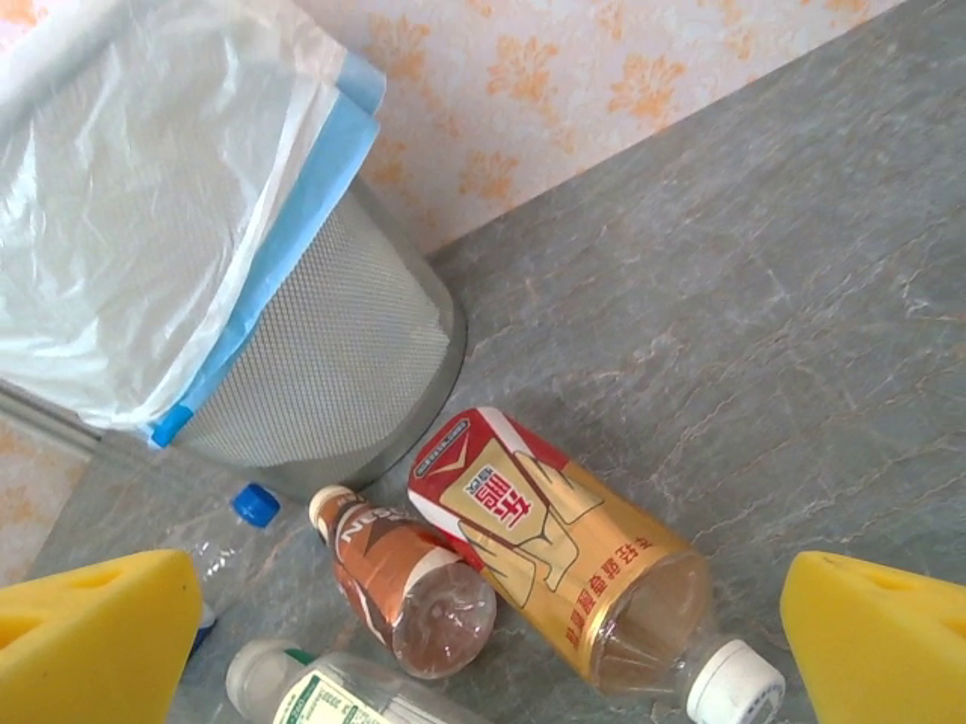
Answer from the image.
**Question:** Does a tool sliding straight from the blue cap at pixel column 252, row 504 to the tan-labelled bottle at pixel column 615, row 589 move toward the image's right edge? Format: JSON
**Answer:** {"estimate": "yes"}

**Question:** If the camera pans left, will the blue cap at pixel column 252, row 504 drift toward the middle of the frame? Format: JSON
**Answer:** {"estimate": "yes"}

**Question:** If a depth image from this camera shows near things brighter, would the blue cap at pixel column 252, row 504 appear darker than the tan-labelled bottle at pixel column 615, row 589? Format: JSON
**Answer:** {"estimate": "yes"}

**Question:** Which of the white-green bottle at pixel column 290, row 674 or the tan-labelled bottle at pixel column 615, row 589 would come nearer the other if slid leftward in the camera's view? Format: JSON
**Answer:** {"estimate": "the tan-labelled bottle"}

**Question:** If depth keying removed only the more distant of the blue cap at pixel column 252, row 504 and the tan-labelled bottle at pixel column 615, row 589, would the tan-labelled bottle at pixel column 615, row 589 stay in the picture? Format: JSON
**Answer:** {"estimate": "yes"}

